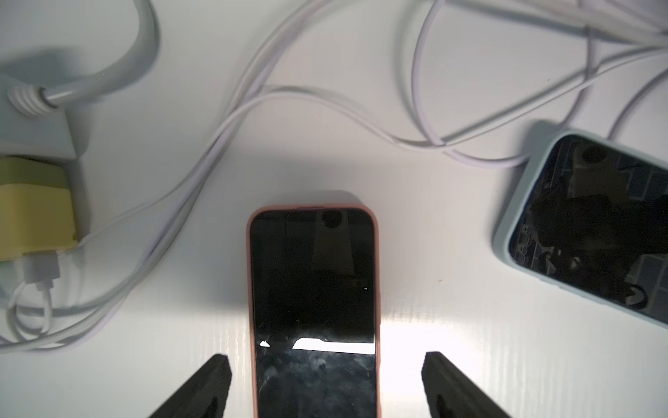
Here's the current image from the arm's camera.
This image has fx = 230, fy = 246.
**Question:** I need to know whether the pink-cased phone @ (313, 290) is less than 7 cm from the hand's fingertips.
**Answer:** yes

